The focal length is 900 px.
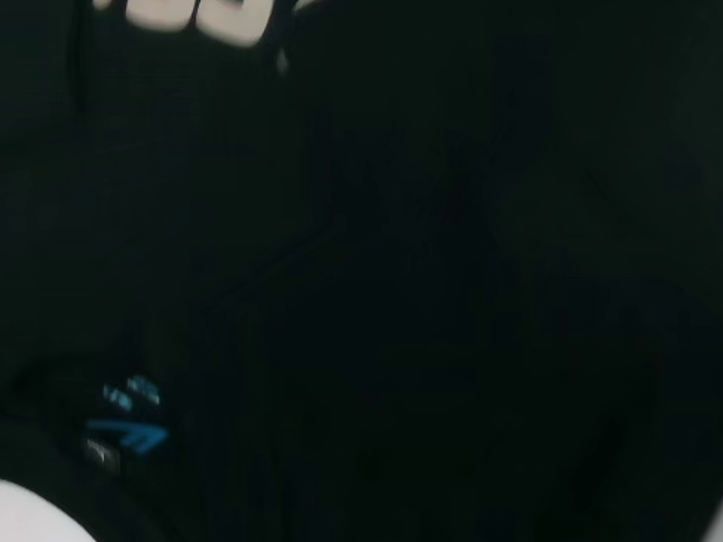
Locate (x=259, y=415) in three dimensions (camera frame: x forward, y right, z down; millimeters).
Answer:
(313, -36, 50)

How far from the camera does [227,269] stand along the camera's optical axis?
331mm

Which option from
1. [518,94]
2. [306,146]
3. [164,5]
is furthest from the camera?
[164,5]

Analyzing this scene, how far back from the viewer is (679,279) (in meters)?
0.244

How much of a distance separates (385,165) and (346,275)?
1.54 inches

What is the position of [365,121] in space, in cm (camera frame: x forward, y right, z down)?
(31.0, 0.2, -5.1)

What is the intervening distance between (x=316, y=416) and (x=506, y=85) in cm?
12.4

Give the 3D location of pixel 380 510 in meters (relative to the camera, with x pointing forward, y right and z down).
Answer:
(0.281, 0.006, 0.075)

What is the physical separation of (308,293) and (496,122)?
86 millimetres

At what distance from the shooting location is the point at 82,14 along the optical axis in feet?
1.322

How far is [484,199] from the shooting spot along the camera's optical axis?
11.02 inches

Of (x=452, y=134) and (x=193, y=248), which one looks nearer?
(x=452, y=134)

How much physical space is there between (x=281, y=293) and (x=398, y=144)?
66 mm

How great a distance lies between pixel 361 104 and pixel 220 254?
77mm

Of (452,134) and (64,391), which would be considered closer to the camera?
(452,134)

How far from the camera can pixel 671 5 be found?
0.257m

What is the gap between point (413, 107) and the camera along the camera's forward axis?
0.300 m

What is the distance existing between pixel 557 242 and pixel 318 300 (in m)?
0.086

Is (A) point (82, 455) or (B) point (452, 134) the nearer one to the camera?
(B) point (452, 134)

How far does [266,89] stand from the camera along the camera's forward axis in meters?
0.337

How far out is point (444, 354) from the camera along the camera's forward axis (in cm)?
27.8

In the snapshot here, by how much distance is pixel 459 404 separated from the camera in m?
0.272

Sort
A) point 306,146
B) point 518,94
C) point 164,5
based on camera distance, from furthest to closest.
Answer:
point 164,5, point 306,146, point 518,94
